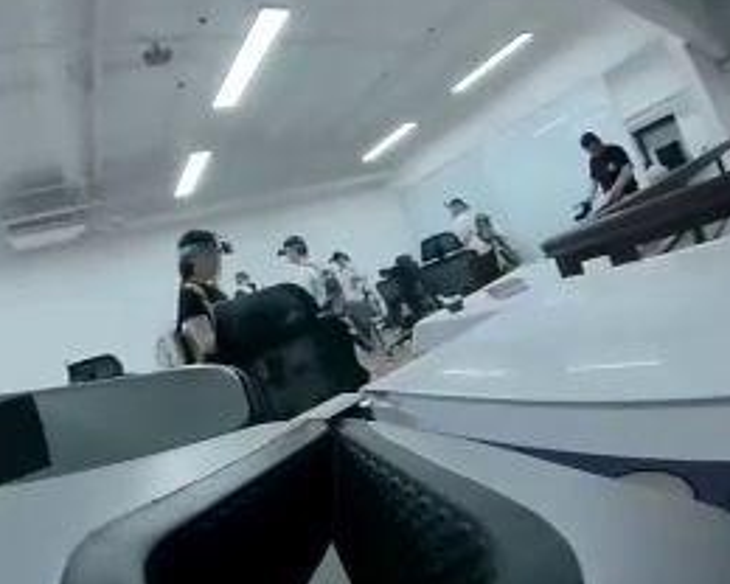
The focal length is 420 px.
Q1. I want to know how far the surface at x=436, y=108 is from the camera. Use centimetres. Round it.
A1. ~496 cm

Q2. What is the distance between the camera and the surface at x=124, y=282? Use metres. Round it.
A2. ~4.72 m

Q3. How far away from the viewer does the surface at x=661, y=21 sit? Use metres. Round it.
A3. ~2.67 m

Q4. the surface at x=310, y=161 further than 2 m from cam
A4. Yes

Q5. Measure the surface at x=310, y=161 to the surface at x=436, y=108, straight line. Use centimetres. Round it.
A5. ~176 cm

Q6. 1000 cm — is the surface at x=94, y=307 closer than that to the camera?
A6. Yes

